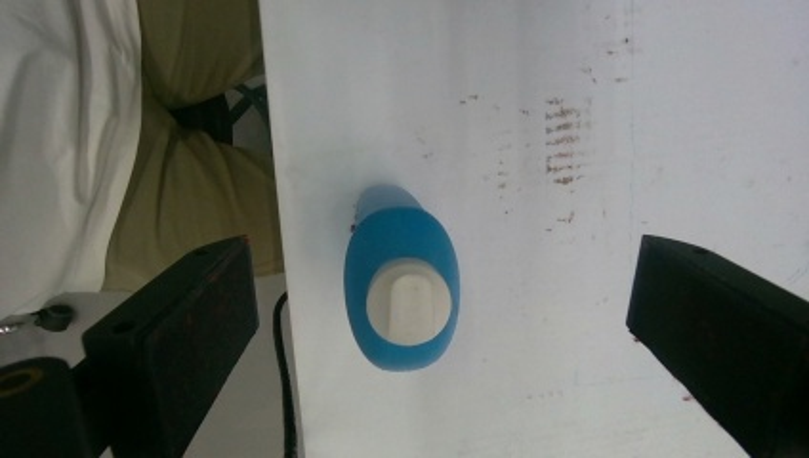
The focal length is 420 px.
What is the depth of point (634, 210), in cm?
36.2
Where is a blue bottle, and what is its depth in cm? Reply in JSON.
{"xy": [403, 291], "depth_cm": 14.8}
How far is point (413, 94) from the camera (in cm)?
33.2
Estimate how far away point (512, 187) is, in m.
0.350
